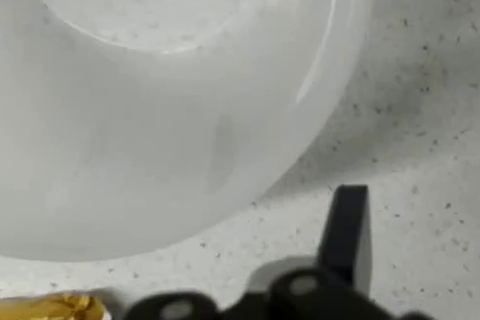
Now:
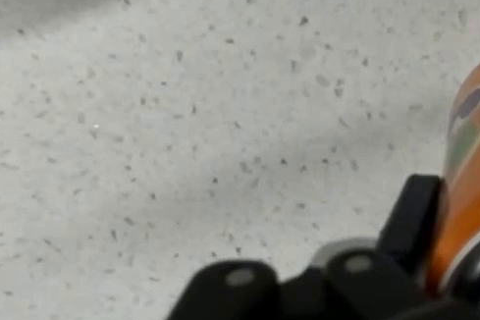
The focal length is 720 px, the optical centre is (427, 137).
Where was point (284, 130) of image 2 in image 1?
[425, 270]
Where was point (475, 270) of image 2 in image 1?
out of view
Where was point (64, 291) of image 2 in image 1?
out of view
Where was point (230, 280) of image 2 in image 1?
on the gripper
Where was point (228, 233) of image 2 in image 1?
out of view
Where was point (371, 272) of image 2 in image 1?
on the gripper
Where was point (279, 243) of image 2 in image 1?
out of view
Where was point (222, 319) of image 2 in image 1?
on the gripper
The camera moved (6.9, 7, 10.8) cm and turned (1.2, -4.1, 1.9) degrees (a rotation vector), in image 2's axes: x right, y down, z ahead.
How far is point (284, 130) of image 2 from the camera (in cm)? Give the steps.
Match in image 1: (425, 270)
Lens distortion: small
Without the rotation = (425, 270) rotated by (-1.2, 4.1, -1.9) degrees = (481, 285)
Shift in x = 481 - 284 = 197 px
Pixels from centre = 481 - 427 = 54 px
Depth = (focal length × move right - pixels from centre × move ahead) / shift = (720 × 6.9 - 54 × 10.8) / 197 = (4968 - 583.2) / 197 = 4384.8 / 197 = 22.3 cm
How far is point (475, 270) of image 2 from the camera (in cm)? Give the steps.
Match in image 1: out of view, so can't triangulate
Estimated depth ≈ 12.3 cm
